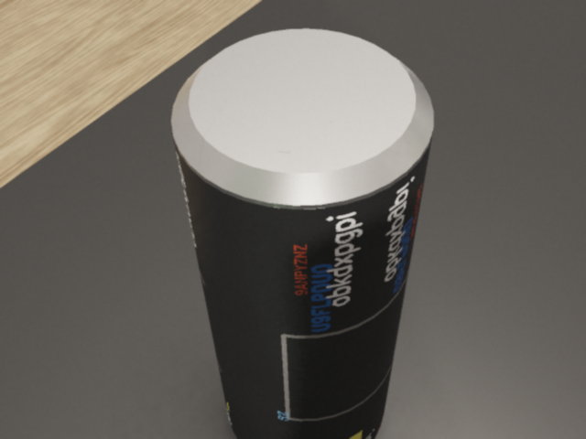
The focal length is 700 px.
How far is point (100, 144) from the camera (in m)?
0.329
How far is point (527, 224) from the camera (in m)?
0.292
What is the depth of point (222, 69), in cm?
14.6
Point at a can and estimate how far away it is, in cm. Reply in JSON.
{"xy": [303, 224], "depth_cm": 12.9}
